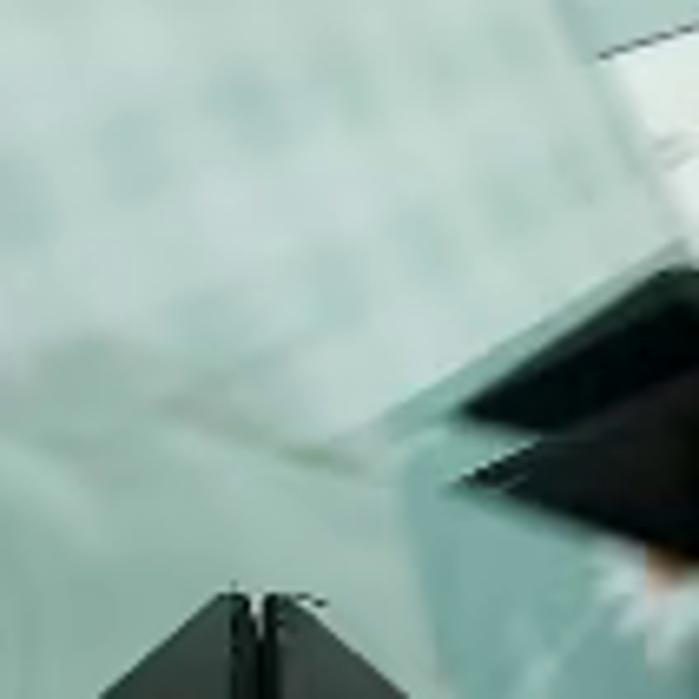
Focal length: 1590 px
> the depth at point [207, 69]?
Close to 64.9 centimetres.
> I want to know how far point [583, 636] is from the camera.
Roughly 71.0 centimetres from the viewpoint.
> Tell me the distance from the viewpoint to point [524, 636].
That's 68.0 centimetres.
> How far is point [385, 471] from me, looking through this camera?
It's roughly 64.7 centimetres from the lens.
> Between point [491, 306] and point [346, 418], which is nearer the lens?
Pretty sure it's point [346, 418].
> So how far away from us is point [491, 642] in this picture?
Its depth is about 66.2 centimetres.
> How far is point [491, 306] away from point [207, 69]?
Somewhere around 18.0 centimetres.
